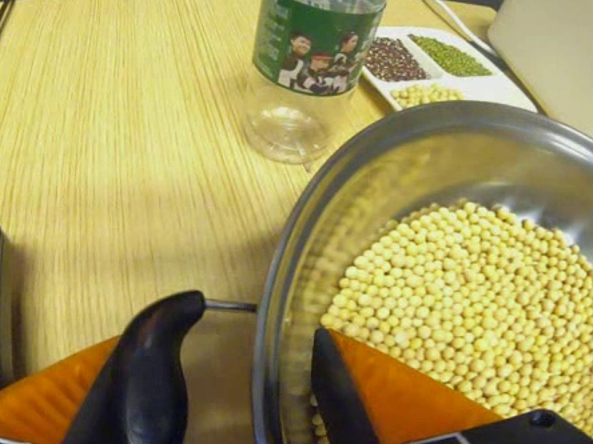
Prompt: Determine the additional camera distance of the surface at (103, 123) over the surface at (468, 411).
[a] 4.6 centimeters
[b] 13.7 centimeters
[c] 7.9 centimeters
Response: b

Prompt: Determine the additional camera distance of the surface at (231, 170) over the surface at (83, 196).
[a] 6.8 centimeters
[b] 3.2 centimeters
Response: b

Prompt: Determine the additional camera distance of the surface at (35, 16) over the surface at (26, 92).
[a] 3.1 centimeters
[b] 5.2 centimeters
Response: b

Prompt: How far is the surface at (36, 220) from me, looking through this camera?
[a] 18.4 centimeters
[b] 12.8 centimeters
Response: a

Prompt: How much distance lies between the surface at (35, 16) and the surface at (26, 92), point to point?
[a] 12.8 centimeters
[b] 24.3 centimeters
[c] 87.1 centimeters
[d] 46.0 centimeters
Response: a

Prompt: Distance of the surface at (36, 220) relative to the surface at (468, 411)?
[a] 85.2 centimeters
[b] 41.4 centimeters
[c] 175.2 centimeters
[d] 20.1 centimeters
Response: d

